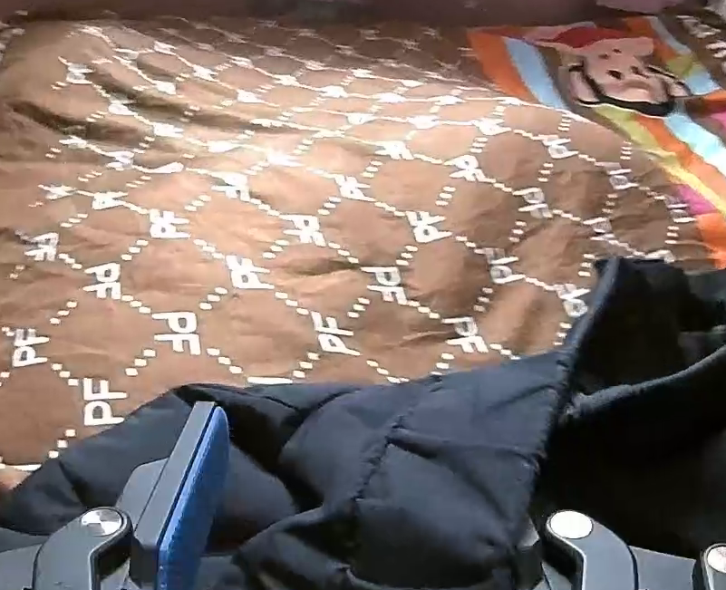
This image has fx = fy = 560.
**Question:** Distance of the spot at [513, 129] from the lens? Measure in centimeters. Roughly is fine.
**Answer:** Roughly 53 cm.

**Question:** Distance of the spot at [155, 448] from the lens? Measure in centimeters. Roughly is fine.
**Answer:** Roughly 25 cm.

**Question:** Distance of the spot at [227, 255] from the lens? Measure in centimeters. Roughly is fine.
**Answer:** Roughly 40 cm.

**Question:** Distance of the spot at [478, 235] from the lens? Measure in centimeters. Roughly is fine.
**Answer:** Roughly 46 cm.

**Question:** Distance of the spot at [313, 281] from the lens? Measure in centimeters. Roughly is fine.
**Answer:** Roughly 41 cm.

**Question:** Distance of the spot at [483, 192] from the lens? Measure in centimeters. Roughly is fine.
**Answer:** Roughly 48 cm.

